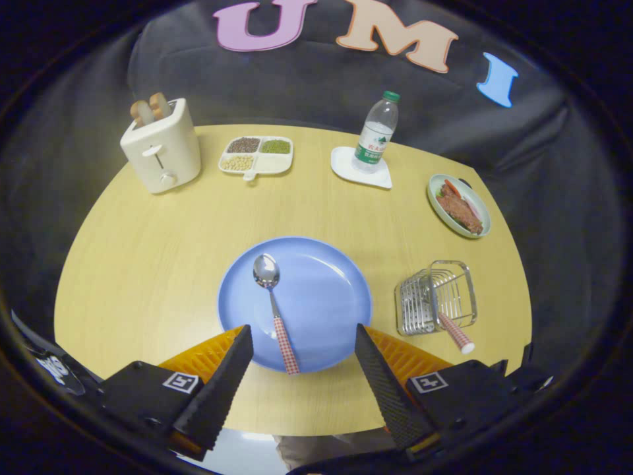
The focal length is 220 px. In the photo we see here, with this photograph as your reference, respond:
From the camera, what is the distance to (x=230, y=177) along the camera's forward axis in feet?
1.360

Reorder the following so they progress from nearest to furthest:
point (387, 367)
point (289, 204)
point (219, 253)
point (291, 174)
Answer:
point (387, 367) → point (219, 253) → point (289, 204) → point (291, 174)

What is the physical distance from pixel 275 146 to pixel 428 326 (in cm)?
51.0

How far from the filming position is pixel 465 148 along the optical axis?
0.646 meters

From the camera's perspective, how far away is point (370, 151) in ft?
1.389

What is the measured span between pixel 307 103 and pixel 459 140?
591mm

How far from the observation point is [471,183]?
0.606 metres

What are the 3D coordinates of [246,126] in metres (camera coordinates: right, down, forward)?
(-0.209, -0.391, 0.552)

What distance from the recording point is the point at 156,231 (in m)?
0.316

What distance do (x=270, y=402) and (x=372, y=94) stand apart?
0.871m

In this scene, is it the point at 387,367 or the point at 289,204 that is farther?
the point at 289,204

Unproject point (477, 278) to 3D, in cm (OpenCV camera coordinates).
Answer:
(35.0, 9.5, 36.5)

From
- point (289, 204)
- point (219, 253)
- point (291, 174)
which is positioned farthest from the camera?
point (291, 174)

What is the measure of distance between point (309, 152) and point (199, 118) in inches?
18.86

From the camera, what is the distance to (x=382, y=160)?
53.4cm

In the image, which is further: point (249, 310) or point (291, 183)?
point (291, 183)

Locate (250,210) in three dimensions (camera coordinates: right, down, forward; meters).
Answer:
(-0.119, -0.057, 0.374)

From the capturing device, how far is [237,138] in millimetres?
472

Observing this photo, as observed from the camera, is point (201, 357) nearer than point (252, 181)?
Yes

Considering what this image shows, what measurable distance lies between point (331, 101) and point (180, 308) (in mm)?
735

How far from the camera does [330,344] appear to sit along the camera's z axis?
25.0 cm

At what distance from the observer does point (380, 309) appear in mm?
304

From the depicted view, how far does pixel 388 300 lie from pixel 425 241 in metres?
0.171
